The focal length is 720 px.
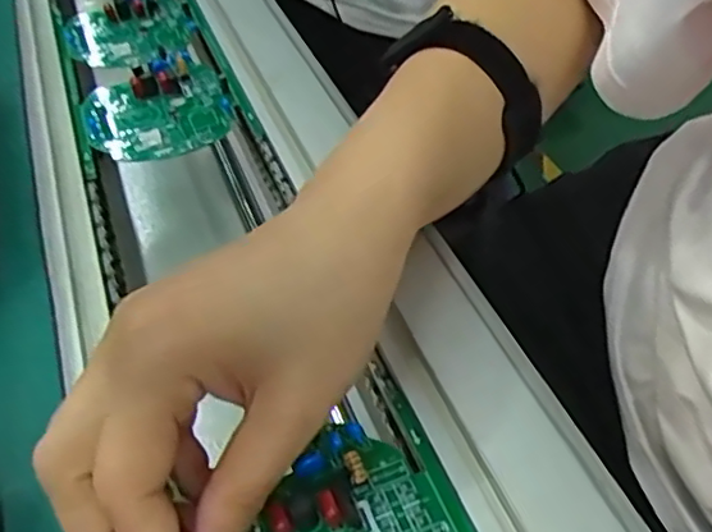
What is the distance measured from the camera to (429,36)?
0.308m

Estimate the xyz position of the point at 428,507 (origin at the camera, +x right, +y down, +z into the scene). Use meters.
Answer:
(0.024, 0.080, 0.240)

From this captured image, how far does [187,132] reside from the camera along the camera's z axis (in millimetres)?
395

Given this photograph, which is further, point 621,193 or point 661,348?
point 621,193

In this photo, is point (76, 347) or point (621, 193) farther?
point (621, 193)

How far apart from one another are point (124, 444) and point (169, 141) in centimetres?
22.8

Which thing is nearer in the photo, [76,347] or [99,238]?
[76,347]

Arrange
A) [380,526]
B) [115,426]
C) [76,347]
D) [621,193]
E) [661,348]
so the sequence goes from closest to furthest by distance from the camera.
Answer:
[115,426] → [380,526] → [76,347] → [661,348] → [621,193]

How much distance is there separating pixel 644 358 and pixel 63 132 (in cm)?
32.9

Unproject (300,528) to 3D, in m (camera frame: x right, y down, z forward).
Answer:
(-0.018, 0.085, 0.233)

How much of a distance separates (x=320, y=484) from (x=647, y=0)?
224mm

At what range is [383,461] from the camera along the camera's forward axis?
25.3 cm

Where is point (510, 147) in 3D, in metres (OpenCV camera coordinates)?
(0.068, -0.052, 0.317)

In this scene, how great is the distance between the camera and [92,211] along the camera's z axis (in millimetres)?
352

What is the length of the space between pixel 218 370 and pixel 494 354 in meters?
0.120

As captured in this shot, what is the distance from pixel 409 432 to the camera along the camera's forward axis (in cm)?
26.1

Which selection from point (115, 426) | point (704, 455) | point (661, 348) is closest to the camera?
point (115, 426)

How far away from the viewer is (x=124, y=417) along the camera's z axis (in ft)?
0.630

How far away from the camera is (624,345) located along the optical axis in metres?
0.378

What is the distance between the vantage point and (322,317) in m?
0.213

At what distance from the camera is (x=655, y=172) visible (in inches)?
17.33

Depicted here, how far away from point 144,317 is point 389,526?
10.6cm

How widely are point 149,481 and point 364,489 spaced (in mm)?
79
